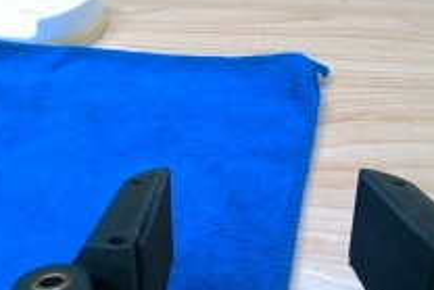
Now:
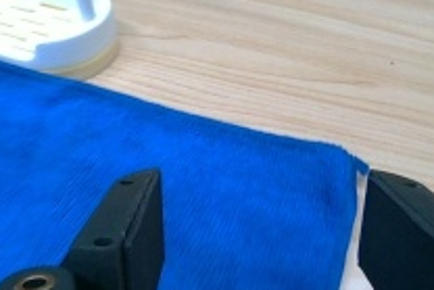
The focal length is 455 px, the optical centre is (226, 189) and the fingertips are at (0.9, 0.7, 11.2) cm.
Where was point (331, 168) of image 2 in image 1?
[294, 69]
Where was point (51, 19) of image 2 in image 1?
[48, 9]
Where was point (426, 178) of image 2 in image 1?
[379, 73]
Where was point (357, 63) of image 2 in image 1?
[314, 5]
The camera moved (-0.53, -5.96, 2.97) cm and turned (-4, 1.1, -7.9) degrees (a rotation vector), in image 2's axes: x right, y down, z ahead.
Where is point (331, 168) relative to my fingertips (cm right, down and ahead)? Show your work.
In image 1: (294, 69)
Lens distortion: small
Without the rotation = (294, 69) rotated by (4, -1.1, 7.9) degrees = (305, 45)
Shift in y = 45 - 168 = -123 px
Pixels from centre = 45 - 189 = -144 px
Depth = (focal length * move down - pixels from centre * move ahead) / shift = (455 * (-5.96) - (-144) * 2.97) / (-123) = (-2711.8 - (-427.68)) / (-123) = -2284.12 / (-123) = 18.6 cm
Right of the camera = (x - centre x) * depth / focal length = (331 - 226) * 18.6 / 455 = 4.3 cm
Down from the camera = (y - centre y) * depth / focal length = (168 - 189) * 18.6 / 455 = -0.9 cm
Offset = (right, down, depth) - fingertips = (4.3, -0.9, 18.6) - (0.9, 0.7, 11.2) = (3.4, -1.6, 7.4) cm
Would the fingertips close on that exact spot? no
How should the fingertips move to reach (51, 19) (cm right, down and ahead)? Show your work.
In image 1: (48, 9)
Lens distortion: small
Without the rotation = (48, 9) rotated by (4, -1.1, 7.9) degrees = (62, -55)
Shift in y = -55 - 19 = -74 px
Pixels from centre = -55 - 189 = -244 px
Depth = (focal length * move down - pixels from centre * move ahead) / shift = (455 * (-5.96) - (-244) * 2.97) / (-74) = (-2711.8 - (-724.68)) / (-74) = -1987.12 / (-74) = 26.9 cm
Right of the camera = (x - centre x) * depth / focal length = (51 - 226) * 26.9 / 455 = -10.3 cm
Down from the camera = (y - centre y) * depth / focal length = (19 - 189) * 26.9 / 455 = -10.1 cm
Offset = (right, down, depth) - fingertips = (-10.3, -10.1, 26.9) - (0.9, 0.7, 11.2) = (-11.2, -10.8, 15.7) cm
Would the fingertips close on that exact spot? no
